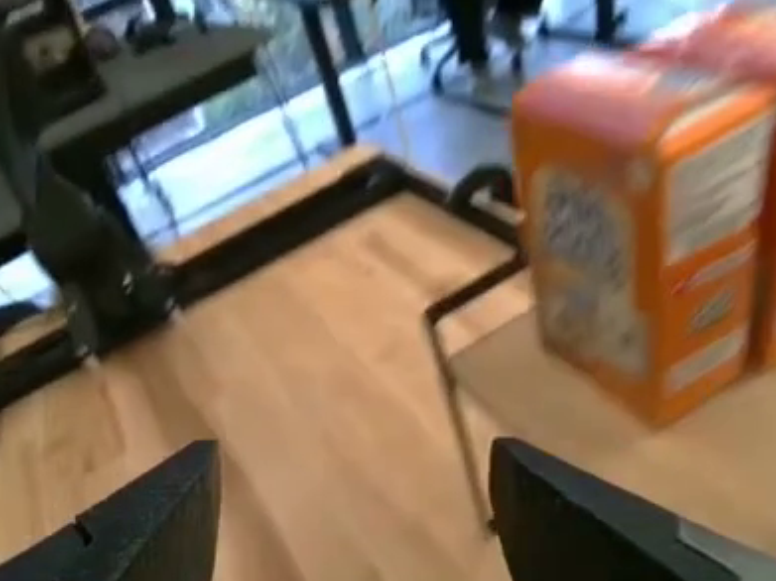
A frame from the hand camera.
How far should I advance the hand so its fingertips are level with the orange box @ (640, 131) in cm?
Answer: 10.2 centimeters.
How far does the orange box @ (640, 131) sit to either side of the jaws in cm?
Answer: Right by 8.8 centimeters.
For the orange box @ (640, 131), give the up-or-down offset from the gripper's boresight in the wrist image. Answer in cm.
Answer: Up by 5.1 centimeters.
